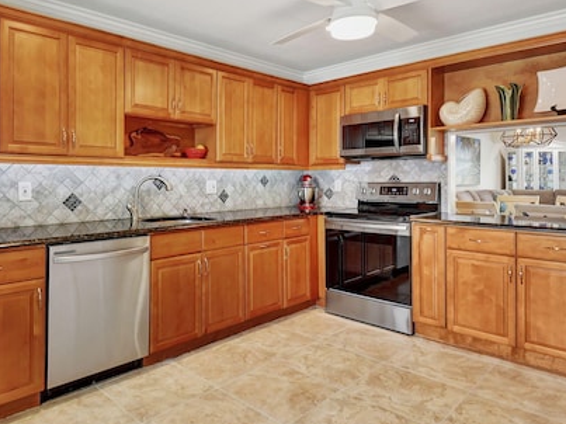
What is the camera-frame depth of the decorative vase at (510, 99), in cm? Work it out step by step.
Opposite edges: (509, 82), (509, 120)
Actual span across the view ≈ 29.5 cm
Span in pixels = 120 − 82 = 38 px
Focal length ≈ 430 px
Depth = focal length × actual span / span in pixels = 430 × 29.5 / 38 = 333.8 cm
